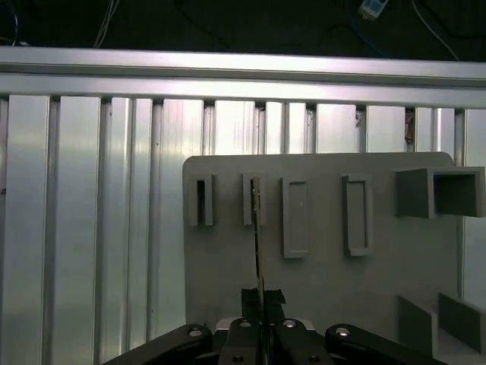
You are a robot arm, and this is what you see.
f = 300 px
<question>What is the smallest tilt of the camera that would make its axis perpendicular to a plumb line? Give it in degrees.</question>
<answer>88°</answer>
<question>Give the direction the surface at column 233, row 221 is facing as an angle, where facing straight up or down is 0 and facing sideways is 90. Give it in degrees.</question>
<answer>1°</answer>
